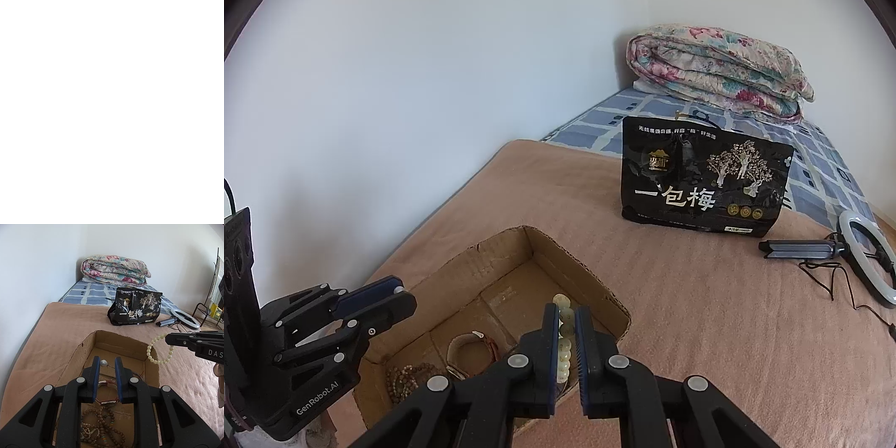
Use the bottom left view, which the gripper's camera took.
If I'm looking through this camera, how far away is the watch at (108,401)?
17.2 cm.
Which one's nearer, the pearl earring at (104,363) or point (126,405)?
The pearl earring at (104,363).
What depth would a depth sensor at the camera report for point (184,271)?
131.4 cm.
